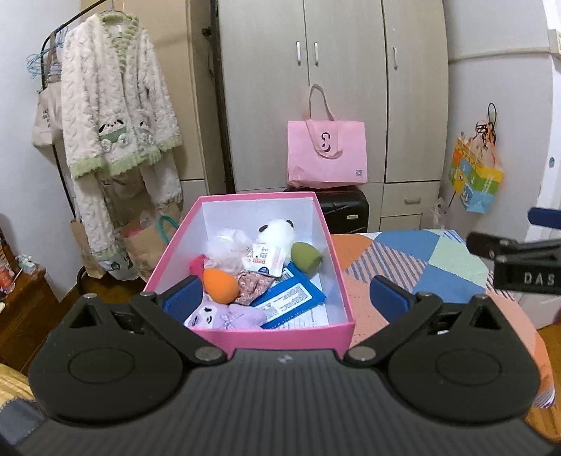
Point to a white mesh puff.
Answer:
(226,245)

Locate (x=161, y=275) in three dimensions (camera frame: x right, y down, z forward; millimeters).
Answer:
(-142, 69, 278)

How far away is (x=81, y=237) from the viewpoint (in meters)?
1.081

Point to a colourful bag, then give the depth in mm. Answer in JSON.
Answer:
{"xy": [476, 179], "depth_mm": 754}

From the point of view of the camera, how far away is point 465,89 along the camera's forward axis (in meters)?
0.878

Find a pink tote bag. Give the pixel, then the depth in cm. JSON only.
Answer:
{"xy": [325, 150], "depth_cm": 99.8}

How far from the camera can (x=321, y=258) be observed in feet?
1.246

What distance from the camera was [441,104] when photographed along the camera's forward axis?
1008 mm

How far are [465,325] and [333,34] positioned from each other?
45.11 inches

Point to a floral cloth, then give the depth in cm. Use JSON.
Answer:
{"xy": [252, 284], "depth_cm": 33.1}

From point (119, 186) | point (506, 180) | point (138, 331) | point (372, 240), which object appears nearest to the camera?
point (138, 331)

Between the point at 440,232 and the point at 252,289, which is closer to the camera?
the point at 252,289

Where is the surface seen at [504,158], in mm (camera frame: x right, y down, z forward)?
(807, -212, 680)

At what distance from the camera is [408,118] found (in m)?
1.045

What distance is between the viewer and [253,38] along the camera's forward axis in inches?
34.86

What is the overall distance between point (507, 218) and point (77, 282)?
2.115 meters

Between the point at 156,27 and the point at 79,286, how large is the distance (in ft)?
4.819

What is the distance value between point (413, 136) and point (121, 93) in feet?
4.123

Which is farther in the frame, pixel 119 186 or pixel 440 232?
pixel 119 186

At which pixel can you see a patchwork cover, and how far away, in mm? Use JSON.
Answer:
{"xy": [420, 267], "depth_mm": 413}

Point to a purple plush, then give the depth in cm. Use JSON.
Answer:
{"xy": [235, 315], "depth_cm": 28.7}

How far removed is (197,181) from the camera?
1.272 m

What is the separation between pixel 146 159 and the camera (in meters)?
0.942
